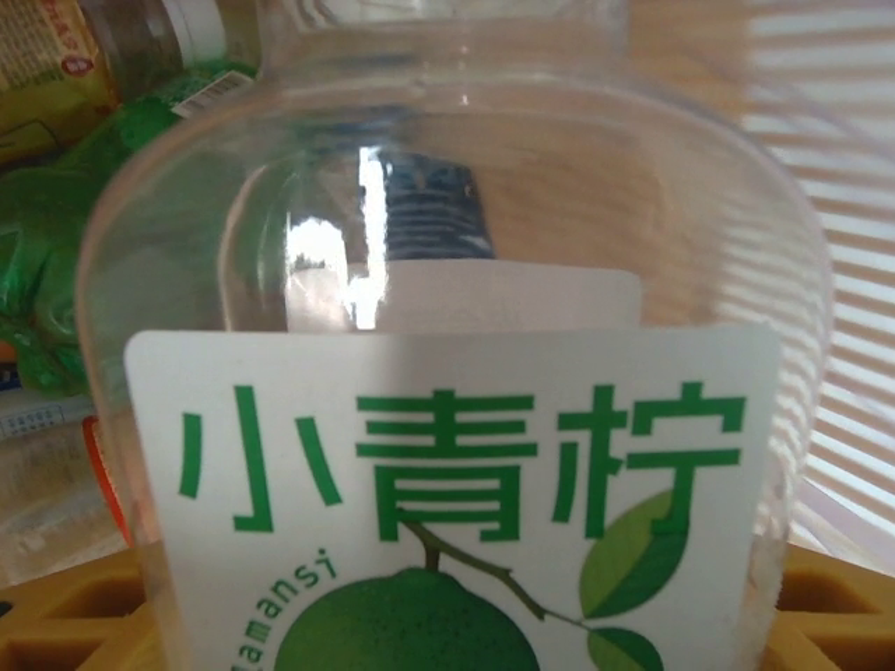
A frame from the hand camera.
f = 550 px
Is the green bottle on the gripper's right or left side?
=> Left
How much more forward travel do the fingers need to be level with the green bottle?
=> 6.2 centimetres
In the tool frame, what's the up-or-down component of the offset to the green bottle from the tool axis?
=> 4.4 centimetres up
